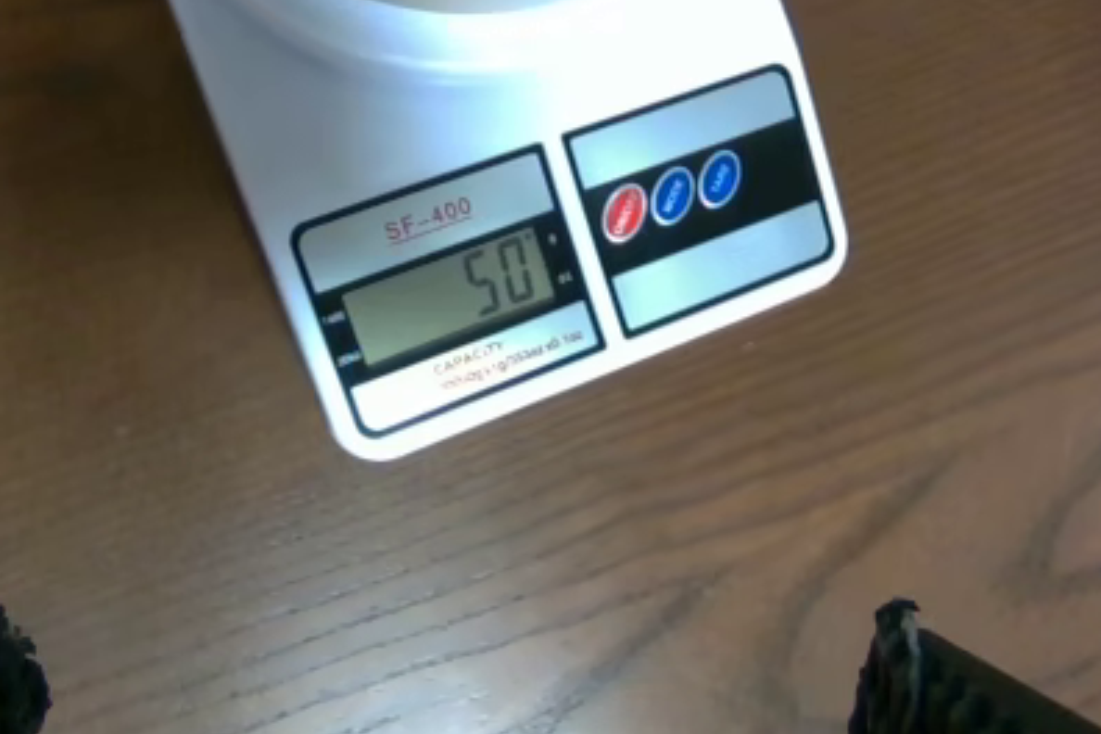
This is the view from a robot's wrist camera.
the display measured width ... 1.9 centimeters.
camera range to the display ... 22.5 centimeters.
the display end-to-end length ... 5.1 centimeters.
